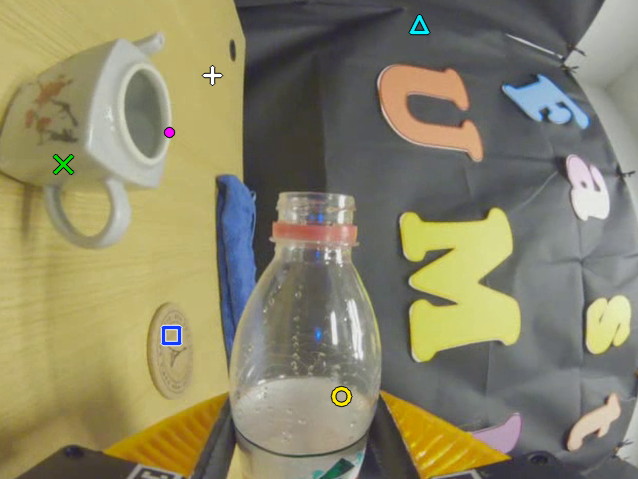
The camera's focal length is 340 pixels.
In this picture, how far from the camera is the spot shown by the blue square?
10.2in.
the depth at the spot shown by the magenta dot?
5.4in.
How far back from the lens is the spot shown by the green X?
3.4in.
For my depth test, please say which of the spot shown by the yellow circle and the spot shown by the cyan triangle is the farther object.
The spot shown by the cyan triangle.
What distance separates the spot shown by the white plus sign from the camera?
19.2in.
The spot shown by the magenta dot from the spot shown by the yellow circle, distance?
5.7in.
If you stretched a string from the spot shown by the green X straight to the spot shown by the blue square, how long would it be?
8.6in.
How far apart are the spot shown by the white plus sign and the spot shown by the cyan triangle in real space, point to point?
34.8in.
